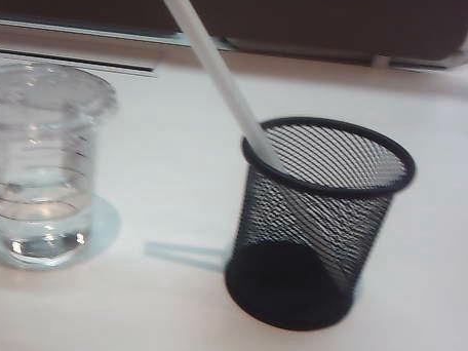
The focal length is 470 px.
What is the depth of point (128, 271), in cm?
31.1
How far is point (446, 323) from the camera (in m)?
0.295
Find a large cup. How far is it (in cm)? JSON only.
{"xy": [28, 117], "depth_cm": 24.3}
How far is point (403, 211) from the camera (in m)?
0.393
